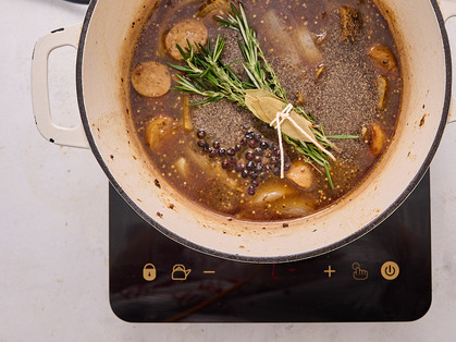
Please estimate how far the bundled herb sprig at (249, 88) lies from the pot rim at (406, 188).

14.2 centimetres

